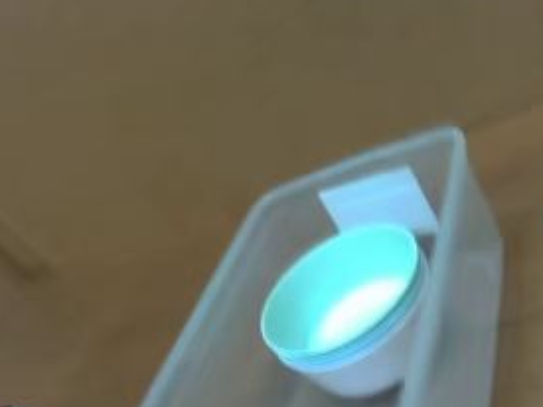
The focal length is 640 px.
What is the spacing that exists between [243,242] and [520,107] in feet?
0.999

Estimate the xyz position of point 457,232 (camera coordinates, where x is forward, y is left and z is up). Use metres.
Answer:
(0.351, -0.105, -0.016)

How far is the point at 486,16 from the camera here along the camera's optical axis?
1.830ft

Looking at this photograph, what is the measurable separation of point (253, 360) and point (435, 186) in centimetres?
18.0

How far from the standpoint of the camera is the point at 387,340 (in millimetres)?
377

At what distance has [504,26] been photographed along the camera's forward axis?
21.91 inches

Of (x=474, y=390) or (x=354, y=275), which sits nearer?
(x=474, y=390)

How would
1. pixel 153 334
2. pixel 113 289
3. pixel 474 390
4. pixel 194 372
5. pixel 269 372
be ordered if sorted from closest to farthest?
1. pixel 474 390
2. pixel 194 372
3. pixel 269 372
4. pixel 153 334
5. pixel 113 289

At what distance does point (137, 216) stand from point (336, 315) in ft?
1.554

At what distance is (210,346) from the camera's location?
0.432 metres

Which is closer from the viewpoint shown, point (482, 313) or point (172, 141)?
point (482, 313)

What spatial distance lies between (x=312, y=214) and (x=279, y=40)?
22.0cm

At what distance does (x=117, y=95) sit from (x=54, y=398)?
1.121 ft

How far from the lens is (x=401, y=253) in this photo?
444 mm

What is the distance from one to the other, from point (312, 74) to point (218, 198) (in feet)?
0.753

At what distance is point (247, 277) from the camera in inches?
18.81

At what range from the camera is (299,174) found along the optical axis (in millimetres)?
746

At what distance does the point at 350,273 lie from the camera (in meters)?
0.478

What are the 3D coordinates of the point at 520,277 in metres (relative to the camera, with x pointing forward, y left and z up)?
(0.422, -0.170, -0.051)

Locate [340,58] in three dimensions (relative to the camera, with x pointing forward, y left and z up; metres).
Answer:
(0.634, -0.070, 0.144)

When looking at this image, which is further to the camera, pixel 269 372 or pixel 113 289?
pixel 113 289

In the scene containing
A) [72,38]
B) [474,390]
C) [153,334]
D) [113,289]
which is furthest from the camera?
[113,289]

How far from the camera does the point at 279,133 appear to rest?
719 millimetres
